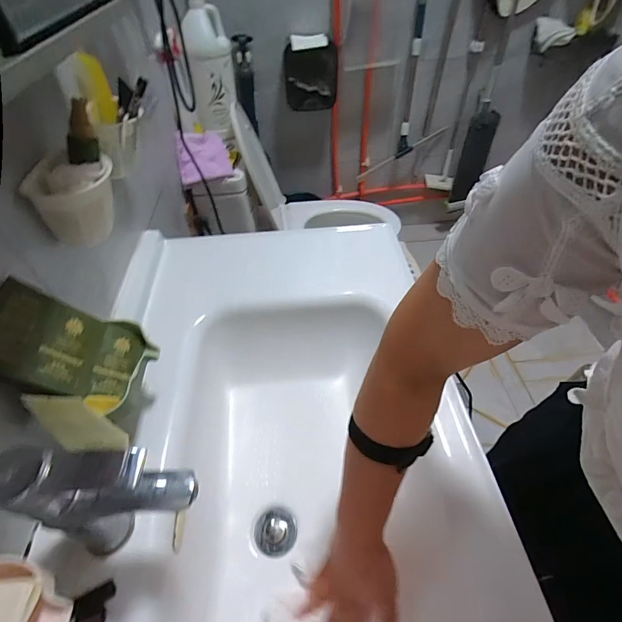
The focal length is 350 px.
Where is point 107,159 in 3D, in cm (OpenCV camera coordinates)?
(-25.4, -18.9, 44.2)

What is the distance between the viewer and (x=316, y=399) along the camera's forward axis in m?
0.63

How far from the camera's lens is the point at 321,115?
5.263 feet

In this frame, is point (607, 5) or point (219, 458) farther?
point (607, 5)

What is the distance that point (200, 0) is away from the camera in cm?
92.0

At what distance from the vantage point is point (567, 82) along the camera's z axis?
4.931ft

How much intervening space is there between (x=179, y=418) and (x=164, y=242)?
0.36 meters

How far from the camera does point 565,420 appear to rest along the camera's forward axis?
406mm

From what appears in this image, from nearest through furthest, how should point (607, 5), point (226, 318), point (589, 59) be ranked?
point (226, 318), point (607, 5), point (589, 59)

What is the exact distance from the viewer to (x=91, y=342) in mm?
401

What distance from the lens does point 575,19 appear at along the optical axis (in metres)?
1.32

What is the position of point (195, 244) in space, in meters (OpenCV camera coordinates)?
(-0.236, -0.136, 0.723)

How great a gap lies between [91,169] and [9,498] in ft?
1.15

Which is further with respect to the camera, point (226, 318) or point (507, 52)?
point (507, 52)

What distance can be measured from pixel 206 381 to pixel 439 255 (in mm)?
467

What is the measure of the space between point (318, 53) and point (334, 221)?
1.949ft

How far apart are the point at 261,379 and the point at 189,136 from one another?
2.432ft

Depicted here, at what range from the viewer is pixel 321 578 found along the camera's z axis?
0.44 meters

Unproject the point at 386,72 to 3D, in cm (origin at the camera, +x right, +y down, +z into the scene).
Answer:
(28.8, -91.5, 135.8)

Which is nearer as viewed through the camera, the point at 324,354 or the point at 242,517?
the point at 242,517

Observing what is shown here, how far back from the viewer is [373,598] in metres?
0.38

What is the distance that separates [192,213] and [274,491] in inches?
30.45

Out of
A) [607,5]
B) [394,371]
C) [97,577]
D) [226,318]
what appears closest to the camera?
[394,371]
